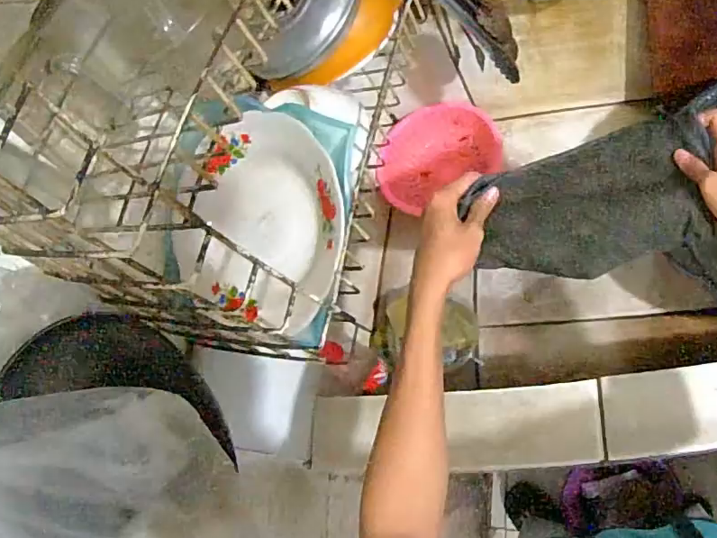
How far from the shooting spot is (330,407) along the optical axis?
0.771m

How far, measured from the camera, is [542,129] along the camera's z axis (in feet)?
3.122

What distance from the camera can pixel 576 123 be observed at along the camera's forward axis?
0.915 m

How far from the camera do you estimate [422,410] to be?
0.462 m

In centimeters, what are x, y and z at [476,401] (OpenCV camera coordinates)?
(13.7, 16.1, 64.8)

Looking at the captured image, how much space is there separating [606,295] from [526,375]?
17.7 cm

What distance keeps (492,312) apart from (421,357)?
0.430 metres

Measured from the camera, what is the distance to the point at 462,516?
1232mm

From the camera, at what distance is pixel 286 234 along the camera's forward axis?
531 millimetres

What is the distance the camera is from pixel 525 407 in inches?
24.47

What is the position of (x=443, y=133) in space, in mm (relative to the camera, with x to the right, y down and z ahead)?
(147, -241, 967)

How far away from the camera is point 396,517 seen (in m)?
0.415

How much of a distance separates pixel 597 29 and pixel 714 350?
21.23 inches

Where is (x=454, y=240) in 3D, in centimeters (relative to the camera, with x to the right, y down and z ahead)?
(9.0, -2.7, 51.0)

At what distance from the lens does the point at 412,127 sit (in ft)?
3.210
